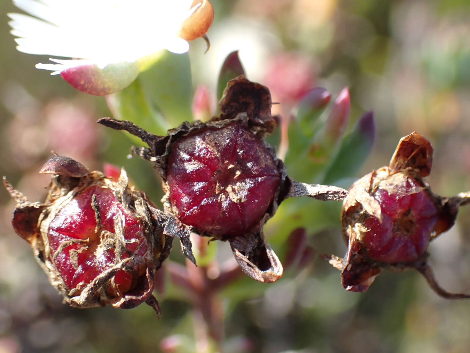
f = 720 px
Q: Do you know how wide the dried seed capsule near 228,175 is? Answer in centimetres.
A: 0.8 centimeters
